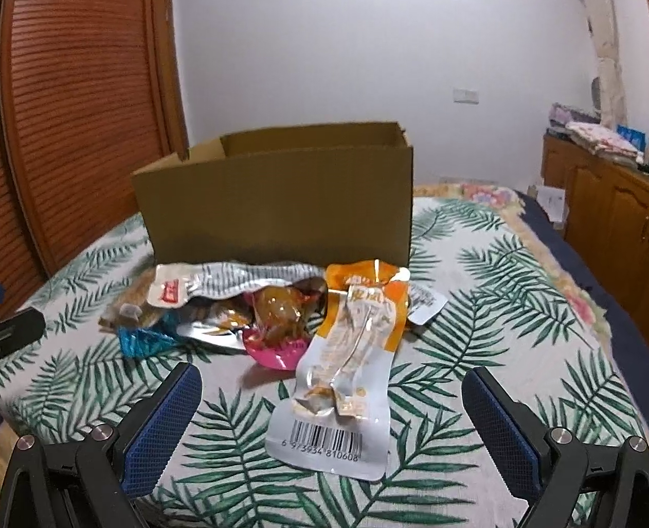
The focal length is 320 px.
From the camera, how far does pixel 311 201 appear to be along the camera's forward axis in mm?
292

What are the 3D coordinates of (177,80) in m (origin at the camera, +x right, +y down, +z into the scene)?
(-1.082, -1.344, 1.856)

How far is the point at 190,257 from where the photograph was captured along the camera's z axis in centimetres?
35.5

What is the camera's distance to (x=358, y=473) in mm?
141

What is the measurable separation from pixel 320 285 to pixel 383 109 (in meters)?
1.929

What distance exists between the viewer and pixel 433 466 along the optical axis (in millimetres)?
139

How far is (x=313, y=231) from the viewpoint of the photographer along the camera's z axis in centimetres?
30.9

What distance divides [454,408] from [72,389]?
0.300m

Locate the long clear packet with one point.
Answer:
(341, 386)

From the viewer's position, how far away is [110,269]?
1.233 feet

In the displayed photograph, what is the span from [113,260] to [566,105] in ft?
8.128

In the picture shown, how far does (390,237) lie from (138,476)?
277 mm

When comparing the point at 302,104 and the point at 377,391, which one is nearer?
the point at 377,391

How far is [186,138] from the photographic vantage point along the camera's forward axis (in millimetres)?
2106

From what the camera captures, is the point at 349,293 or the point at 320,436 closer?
the point at 320,436

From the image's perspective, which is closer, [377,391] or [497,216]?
[377,391]

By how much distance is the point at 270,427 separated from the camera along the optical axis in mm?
163

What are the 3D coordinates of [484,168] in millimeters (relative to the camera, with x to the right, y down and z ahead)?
(1093, -668, 1916)
